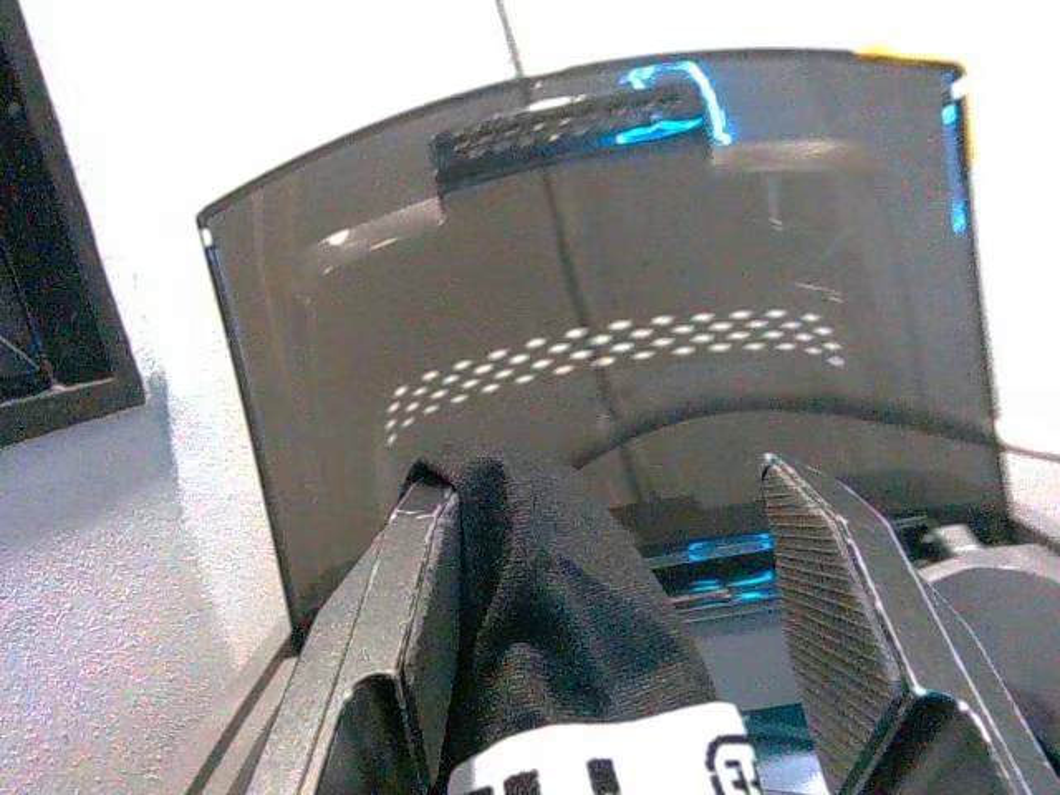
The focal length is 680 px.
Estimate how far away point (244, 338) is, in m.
0.378
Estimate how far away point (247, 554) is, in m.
0.546
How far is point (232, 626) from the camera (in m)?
0.549
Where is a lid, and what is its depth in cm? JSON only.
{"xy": [660, 272], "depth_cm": 36.4}
